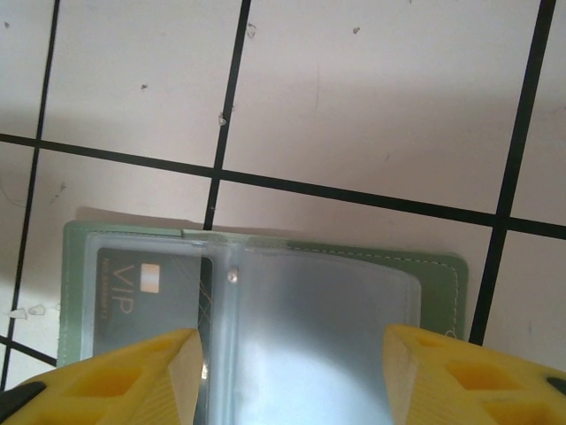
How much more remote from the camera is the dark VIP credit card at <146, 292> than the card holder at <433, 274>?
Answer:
3.4cm.
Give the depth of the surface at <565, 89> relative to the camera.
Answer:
10.1cm.
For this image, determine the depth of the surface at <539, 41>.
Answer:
10.3cm.
